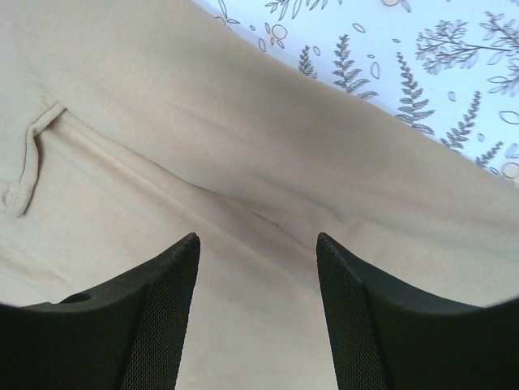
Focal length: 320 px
Determine the axial distance between the fingertips and the tan cloth seen at x=188, y=133. I need it in millimetres. Number only. -> 69
Which way is the tan cloth seen at x=188, y=133 from the fingertips, left or right, and how far, in millimetres? -> 41 to the left
